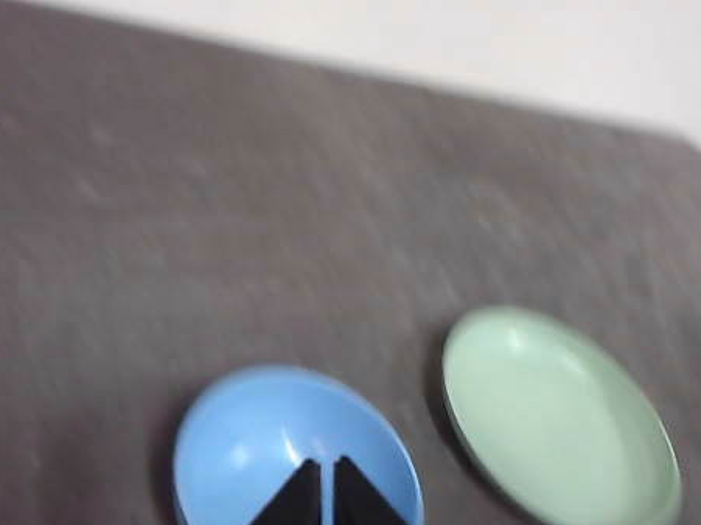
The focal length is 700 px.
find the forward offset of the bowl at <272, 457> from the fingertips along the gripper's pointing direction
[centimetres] 24.8 cm in the pointing direction.
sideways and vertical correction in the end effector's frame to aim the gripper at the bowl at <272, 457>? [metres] It's 0.033 m left and 0.152 m down.
